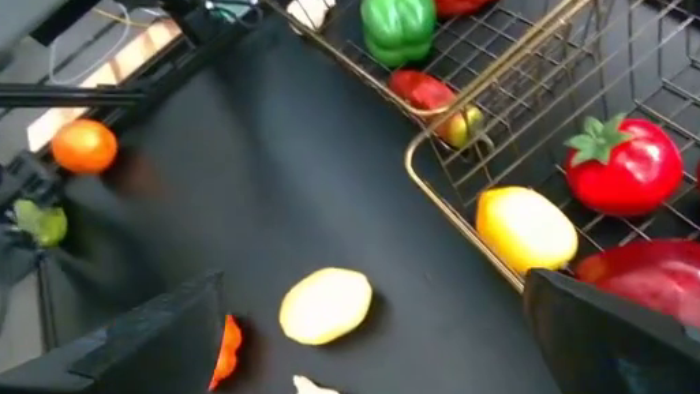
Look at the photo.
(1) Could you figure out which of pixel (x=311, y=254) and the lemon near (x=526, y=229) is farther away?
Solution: pixel (x=311, y=254)
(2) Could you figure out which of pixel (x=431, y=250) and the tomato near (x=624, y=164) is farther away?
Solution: pixel (x=431, y=250)
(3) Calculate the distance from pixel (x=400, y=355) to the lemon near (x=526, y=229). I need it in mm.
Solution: 144
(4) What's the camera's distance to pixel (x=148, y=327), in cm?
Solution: 7.1
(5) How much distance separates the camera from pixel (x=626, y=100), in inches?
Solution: 15.2
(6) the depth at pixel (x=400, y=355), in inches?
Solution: 14.2
